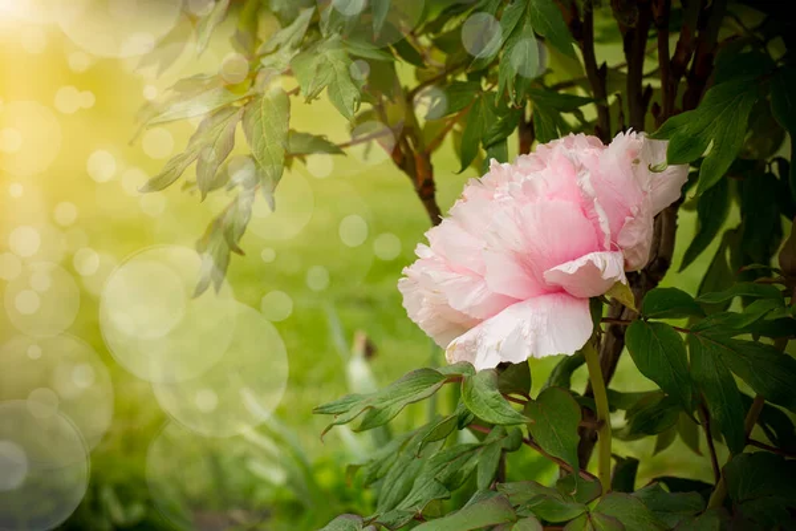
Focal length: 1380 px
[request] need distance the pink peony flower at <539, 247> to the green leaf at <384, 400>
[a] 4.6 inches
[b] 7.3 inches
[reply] a
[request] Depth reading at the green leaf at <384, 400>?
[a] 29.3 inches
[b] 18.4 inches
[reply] a
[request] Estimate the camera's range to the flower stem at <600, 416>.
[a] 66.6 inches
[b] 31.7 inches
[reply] b
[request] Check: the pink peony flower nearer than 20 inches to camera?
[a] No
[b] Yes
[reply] a
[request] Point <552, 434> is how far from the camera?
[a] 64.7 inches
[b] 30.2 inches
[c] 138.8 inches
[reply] b
